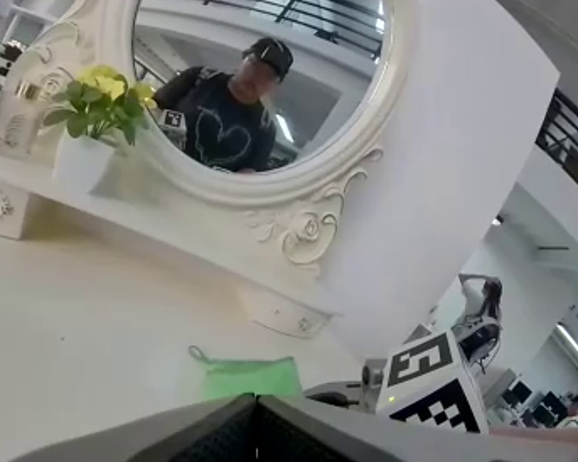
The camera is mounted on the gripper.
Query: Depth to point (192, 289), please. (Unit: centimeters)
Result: 40.9 centimeters.
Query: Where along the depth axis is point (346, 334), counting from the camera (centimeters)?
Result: 72.3 centimeters.
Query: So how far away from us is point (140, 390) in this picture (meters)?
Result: 0.176 meters.
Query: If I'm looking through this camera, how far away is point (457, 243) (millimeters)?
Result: 753 millimeters.
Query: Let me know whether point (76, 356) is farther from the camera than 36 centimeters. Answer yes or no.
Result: No.
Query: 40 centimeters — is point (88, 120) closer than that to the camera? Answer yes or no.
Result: Yes.
